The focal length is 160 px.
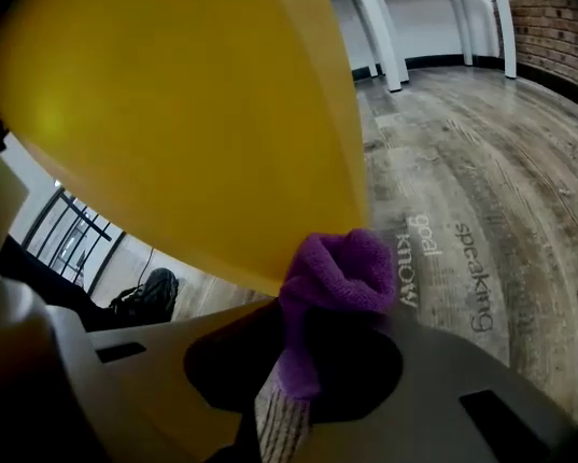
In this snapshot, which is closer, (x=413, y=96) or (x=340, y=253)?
(x=340, y=253)

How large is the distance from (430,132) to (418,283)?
34.0 cm

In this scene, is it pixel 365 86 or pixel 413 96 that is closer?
pixel 413 96

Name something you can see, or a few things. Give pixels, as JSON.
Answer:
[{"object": "purple cloth", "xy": [338, 269]}]

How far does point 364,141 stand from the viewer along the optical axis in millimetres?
331

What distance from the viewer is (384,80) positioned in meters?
0.701

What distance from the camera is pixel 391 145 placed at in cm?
27.9

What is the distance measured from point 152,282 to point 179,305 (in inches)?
3.27

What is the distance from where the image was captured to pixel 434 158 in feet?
0.678

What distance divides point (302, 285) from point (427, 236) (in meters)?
0.165

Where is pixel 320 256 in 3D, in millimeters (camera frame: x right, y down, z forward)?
(20, 16, 102)

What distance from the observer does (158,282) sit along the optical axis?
301 millimetres

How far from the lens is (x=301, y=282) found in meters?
0.100

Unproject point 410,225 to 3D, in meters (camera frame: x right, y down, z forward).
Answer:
(0.151, -0.006, 0.173)

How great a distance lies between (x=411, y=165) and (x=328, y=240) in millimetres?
250

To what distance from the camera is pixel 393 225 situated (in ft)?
0.609

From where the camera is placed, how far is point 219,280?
281 millimetres

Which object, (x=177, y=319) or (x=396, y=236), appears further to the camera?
(x=177, y=319)
